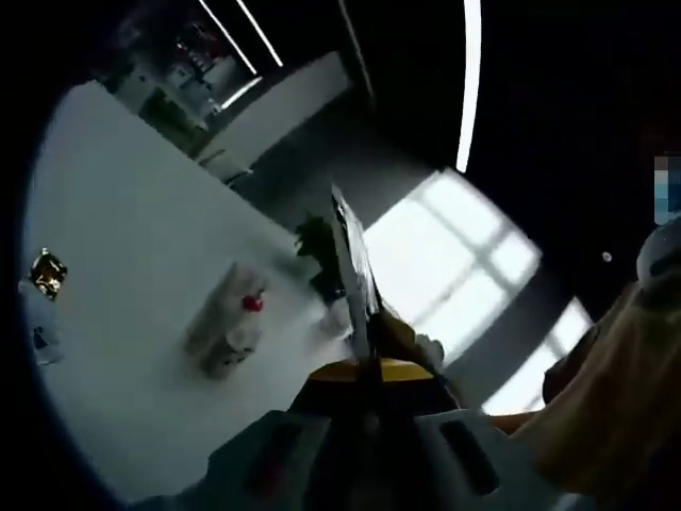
Straight-line distance, the red cap at pixel (252, 303) to the potted plant at pixel (319, 247)?
~0.73 metres

Straight-line distance, point (441, 253) to point (474, 314)?
~0.79 metres

Straight-line distance, point (328, 196) to point (529, 373)?
~3.35 metres

Straight-line distance, point (535, 312) to point (462, 351)?
~1.04 metres

quick q: the red cap at pixel (252, 303) under 0.1 metres from the cam? Return a boolean.
False

Quick one: depth of point (441, 253)?
2.47 metres or so.

